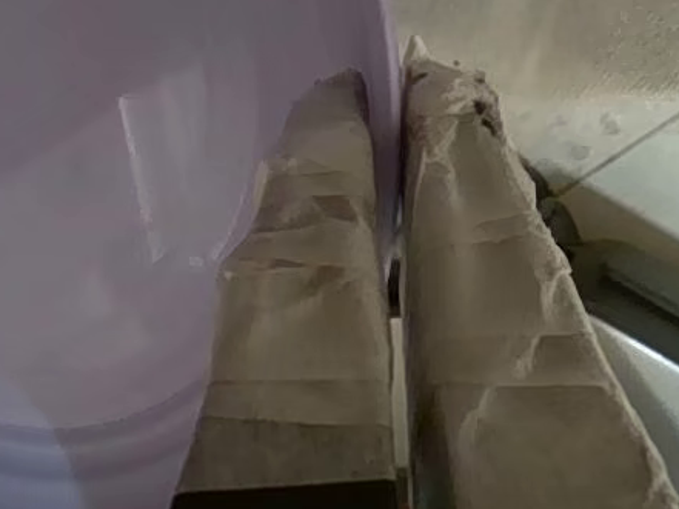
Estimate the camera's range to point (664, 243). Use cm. 69.1 cm
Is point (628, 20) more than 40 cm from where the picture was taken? no
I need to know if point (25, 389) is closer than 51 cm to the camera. yes
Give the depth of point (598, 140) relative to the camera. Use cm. 68.1 cm
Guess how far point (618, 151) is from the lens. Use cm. 67.8 cm
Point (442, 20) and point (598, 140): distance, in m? 0.506 m
